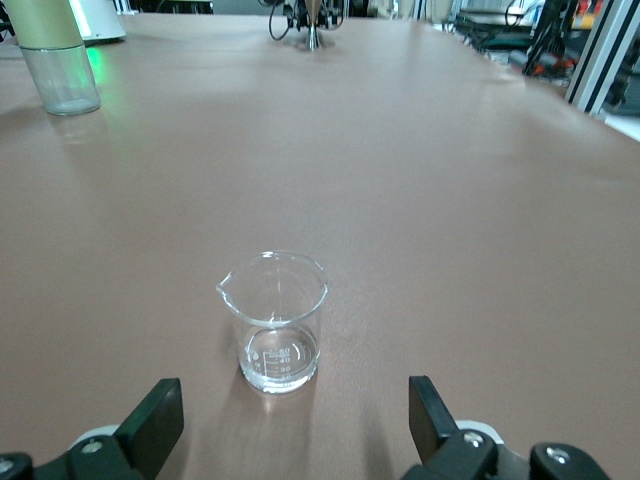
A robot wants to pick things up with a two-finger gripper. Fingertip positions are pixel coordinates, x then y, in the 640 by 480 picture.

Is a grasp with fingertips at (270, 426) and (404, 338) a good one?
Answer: No

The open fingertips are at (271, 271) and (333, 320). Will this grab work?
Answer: Yes

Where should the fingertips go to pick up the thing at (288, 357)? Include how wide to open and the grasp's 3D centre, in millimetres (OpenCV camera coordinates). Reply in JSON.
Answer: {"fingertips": [[223, 365], [346, 291]], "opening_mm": 86, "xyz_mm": [-18, 47, 219]}

